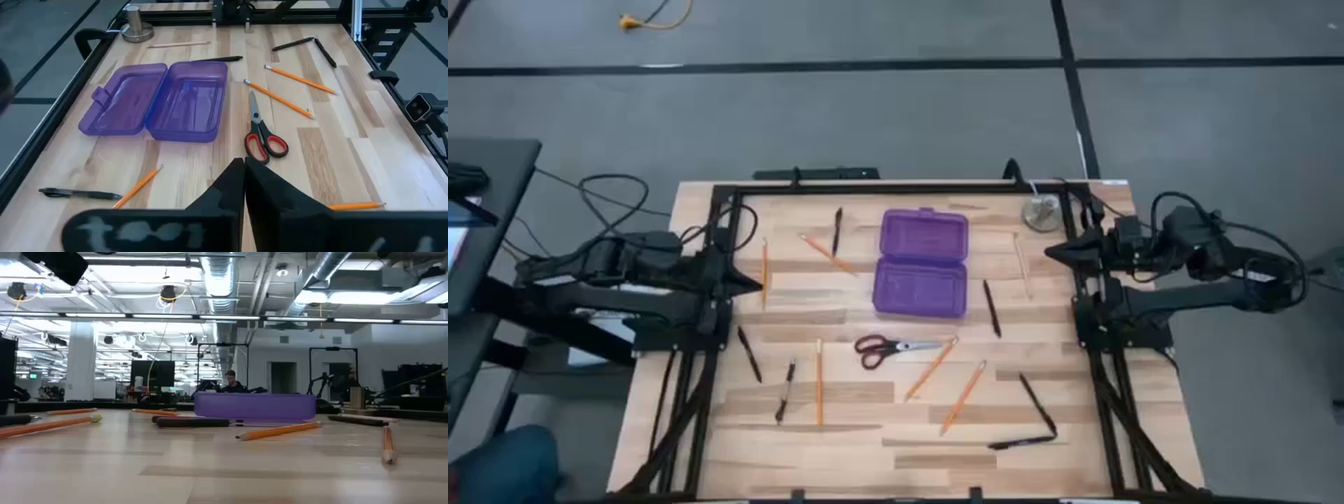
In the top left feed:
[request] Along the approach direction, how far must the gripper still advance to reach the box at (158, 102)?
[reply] That'd be 0.369m.
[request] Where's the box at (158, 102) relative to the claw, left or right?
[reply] Easy: left.
